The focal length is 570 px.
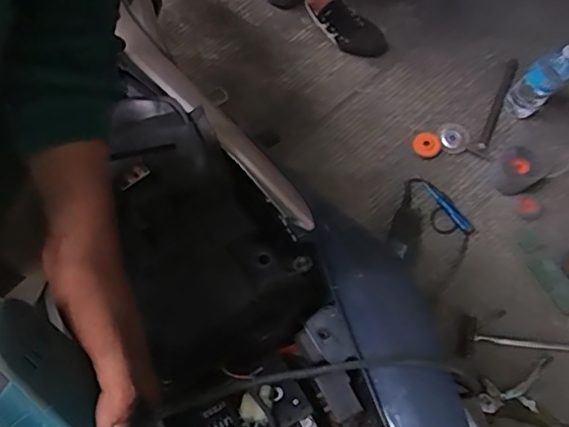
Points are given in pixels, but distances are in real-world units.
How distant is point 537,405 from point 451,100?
767 mm

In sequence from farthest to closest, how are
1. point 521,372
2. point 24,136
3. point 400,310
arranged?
point 521,372
point 400,310
point 24,136

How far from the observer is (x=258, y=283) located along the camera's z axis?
569mm

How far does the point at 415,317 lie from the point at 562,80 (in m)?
1.07

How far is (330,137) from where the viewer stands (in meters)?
1.55

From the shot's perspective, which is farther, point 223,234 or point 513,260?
point 513,260

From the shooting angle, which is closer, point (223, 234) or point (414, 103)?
point (223, 234)

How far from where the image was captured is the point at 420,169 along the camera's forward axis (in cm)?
149.2

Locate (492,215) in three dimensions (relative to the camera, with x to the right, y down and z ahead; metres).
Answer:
(0.510, 0.005, 1.493)

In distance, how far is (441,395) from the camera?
50.2cm

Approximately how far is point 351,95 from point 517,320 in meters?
0.69

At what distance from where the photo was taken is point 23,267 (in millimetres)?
556

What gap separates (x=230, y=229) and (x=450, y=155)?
995 millimetres

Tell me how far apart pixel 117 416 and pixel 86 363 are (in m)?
0.04

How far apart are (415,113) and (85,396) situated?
4.401 feet

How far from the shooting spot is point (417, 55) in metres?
1.56

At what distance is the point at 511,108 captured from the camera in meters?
1.56

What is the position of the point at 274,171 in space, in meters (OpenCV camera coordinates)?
(-0.014, -0.050, 0.689)

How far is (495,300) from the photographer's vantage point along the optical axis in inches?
55.43

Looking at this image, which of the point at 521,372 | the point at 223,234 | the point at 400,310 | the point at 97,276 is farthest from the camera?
the point at 521,372

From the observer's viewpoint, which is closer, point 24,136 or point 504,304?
point 24,136

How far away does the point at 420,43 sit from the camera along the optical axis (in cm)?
156.2

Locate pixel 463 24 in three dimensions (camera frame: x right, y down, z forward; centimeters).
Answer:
(47.5, -51.0, 160.5)
